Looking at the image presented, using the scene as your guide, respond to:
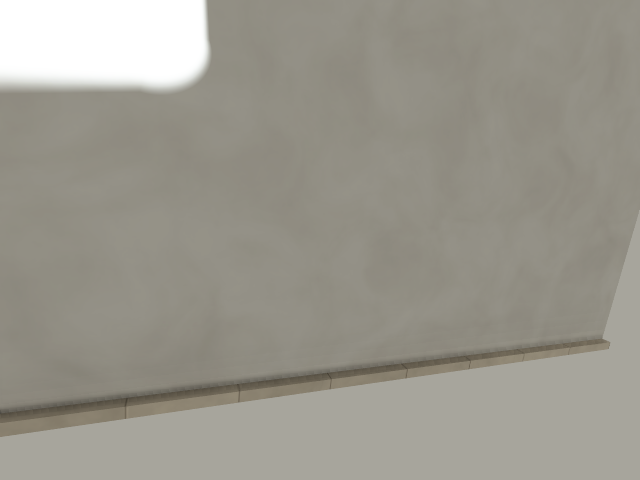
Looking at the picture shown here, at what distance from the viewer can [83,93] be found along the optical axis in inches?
40.87

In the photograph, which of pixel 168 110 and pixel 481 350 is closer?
pixel 168 110

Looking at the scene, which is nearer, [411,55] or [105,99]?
[105,99]

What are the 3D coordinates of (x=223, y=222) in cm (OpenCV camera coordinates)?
(-35.0, -6.4, 126.9)

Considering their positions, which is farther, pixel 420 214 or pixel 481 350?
pixel 481 350

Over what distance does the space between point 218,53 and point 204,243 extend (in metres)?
0.639

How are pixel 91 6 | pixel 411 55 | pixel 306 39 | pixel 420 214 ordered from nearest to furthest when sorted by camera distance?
pixel 91 6 < pixel 306 39 < pixel 411 55 < pixel 420 214

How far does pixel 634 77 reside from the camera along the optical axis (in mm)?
1884

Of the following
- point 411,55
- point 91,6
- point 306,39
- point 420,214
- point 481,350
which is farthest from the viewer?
point 481,350

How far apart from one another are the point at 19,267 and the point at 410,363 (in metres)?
1.621

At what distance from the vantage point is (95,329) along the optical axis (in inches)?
47.03

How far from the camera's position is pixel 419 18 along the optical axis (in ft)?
4.484

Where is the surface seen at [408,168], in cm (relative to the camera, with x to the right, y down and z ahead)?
(38.0, -30.7, 150.0)

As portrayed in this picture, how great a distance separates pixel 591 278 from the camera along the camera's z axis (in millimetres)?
2146

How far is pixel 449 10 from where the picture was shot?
1.405 meters

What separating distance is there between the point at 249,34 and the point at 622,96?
1.999 m

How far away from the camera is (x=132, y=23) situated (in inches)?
41.07

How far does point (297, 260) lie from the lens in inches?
55.46

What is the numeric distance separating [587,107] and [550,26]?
482 millimetres

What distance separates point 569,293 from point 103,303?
7.919 ft

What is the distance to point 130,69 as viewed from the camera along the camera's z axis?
3.499 ft

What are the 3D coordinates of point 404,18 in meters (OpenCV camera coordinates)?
(0.325, -0.851, 1.345)

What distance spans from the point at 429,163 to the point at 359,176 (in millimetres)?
345
